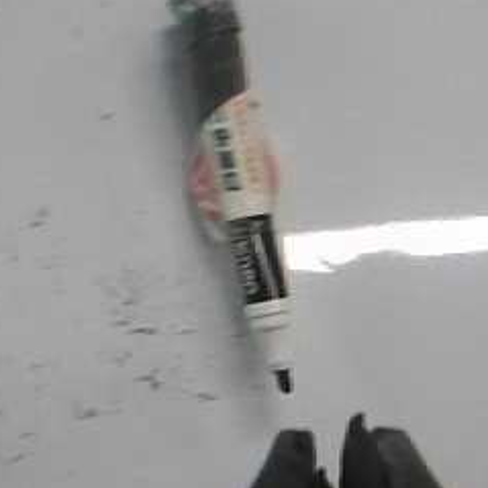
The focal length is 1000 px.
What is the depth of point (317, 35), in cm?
34.7
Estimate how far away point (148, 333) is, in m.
0.338
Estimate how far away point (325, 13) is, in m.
0.347
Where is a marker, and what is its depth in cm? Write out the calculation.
Location: (233, 180)
Edges: (191, 185), (278, 176)
Size in the image = √((278 - 191)² + (185 - 176)²) = 87 px
Actual size ≈ 2.9 cm
Distance = focal length × actual size / size in the image = 1000 × 2.9 / 87 = 33.3 cm
